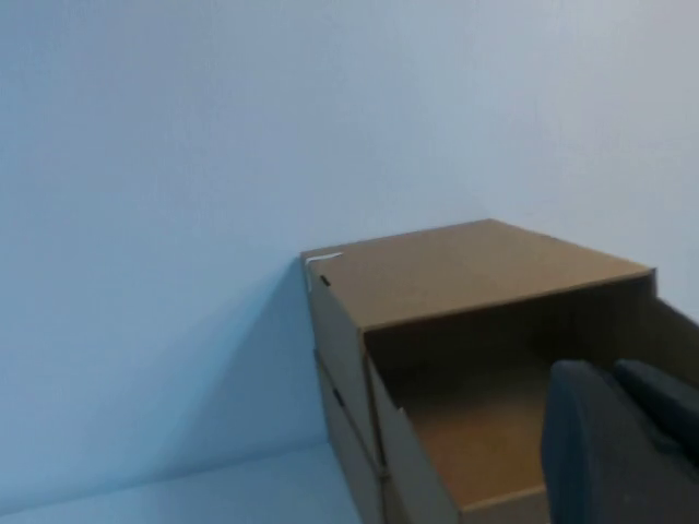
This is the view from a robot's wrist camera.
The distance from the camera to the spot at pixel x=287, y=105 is 0.664 metres.
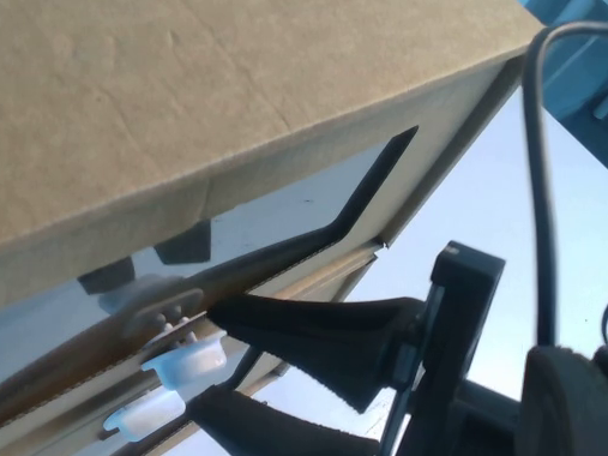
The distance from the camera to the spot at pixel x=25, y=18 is 0.174 metres.
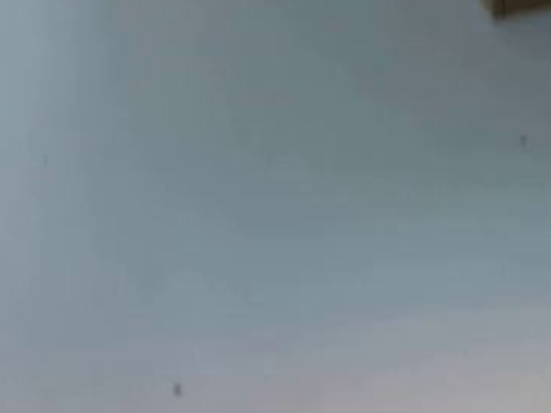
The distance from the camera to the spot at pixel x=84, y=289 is 0.335 metres.
